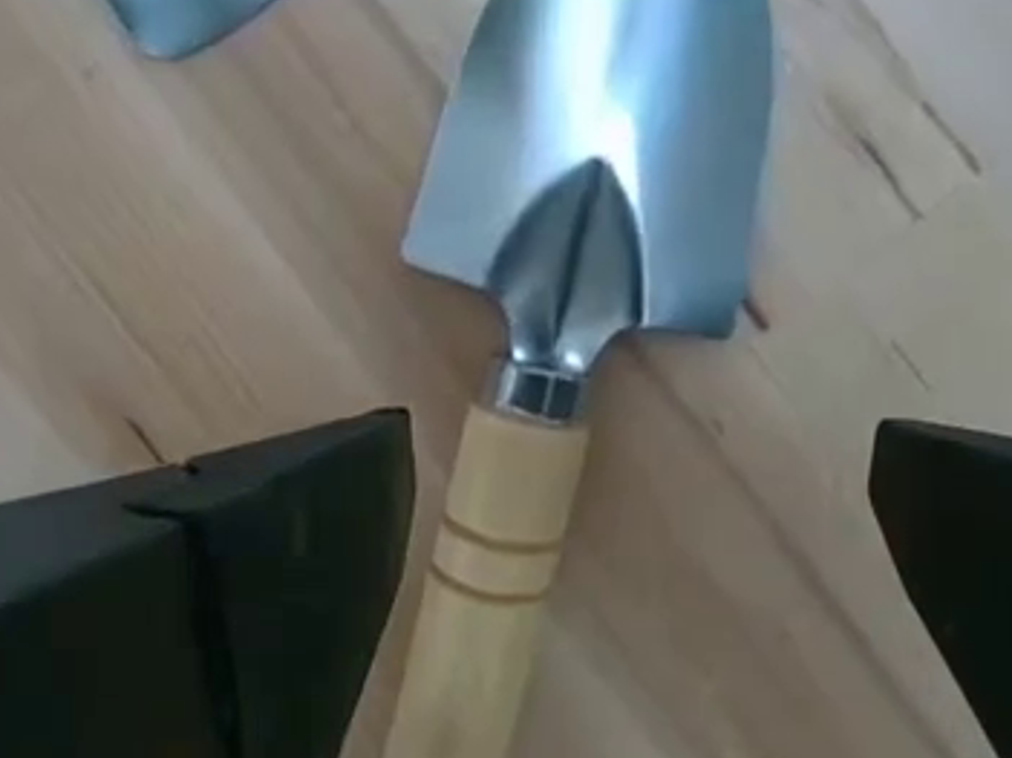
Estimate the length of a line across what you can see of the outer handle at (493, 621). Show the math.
Physical size: about 1.6 cm
Edge pixels: (423, 604), (537, 632)
Apparent size = sqrt((537 - 423)^2 + (632 - 604)^2) = 117 px
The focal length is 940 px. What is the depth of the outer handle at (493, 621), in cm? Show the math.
Depth = focal length * physical size / apparent size = 940 * 1.6 / 117 = 12.9 cm
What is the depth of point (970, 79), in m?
0.127
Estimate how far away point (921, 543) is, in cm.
9.7
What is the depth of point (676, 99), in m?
0.128
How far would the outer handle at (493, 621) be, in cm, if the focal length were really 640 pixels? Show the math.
Depth = focal length * physical size / apparent size = 640 * 1.6 / 117 = 8.8 cm
